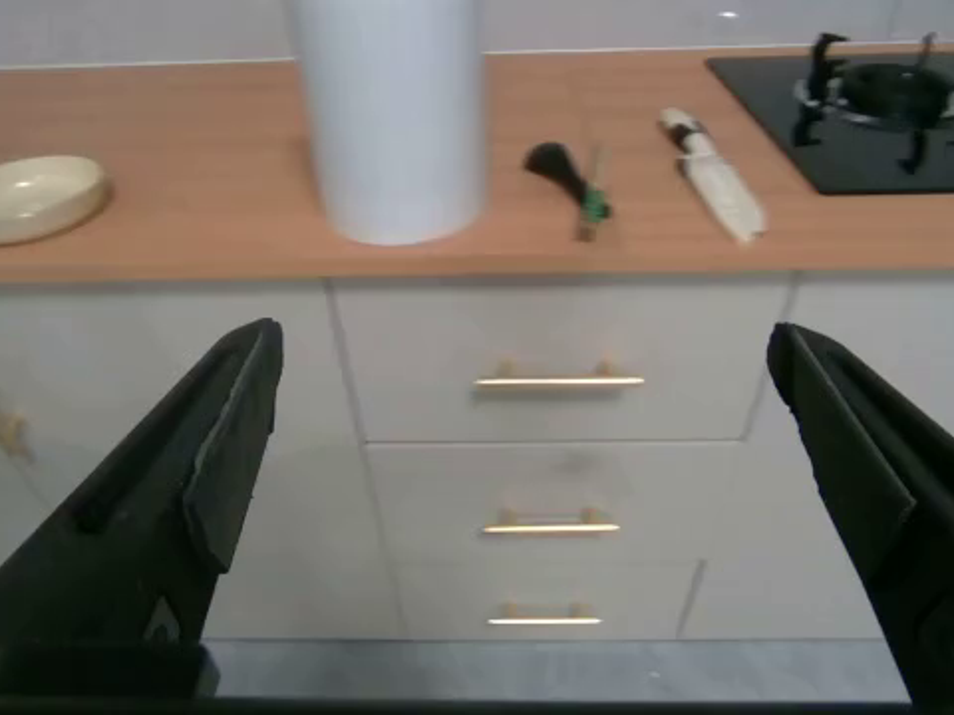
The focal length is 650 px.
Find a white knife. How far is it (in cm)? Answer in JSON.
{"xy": [710, 177], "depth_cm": 54.9}
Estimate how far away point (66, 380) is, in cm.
59.6
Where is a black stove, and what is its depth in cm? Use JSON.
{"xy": [925, 110], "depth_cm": 64.6}
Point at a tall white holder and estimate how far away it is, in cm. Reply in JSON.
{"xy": [386, 110], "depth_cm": 43.2}
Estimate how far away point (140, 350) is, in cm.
56.8
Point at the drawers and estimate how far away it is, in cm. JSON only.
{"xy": [559, 378], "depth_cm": 57.1}
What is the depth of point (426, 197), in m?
0.478
